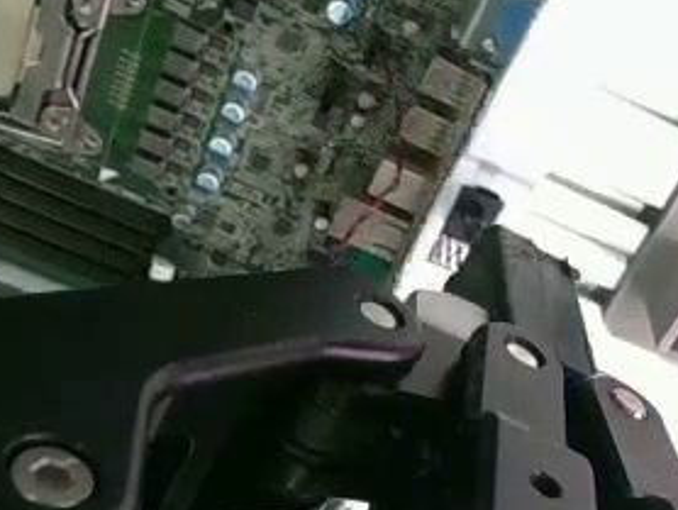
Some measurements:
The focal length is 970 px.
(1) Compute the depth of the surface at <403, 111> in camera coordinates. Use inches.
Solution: 13.2 inches.
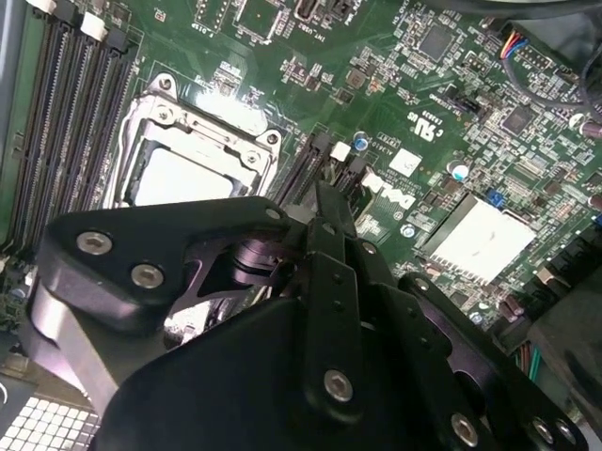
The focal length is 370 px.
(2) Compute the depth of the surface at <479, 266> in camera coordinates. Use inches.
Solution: 8.5 inches.
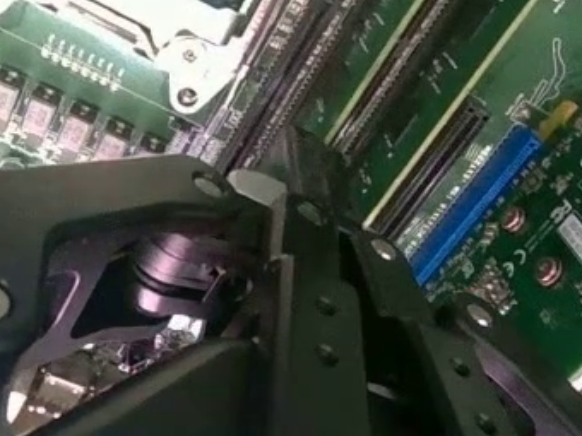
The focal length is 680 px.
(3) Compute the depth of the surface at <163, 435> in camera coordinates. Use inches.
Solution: 2.8 inches.
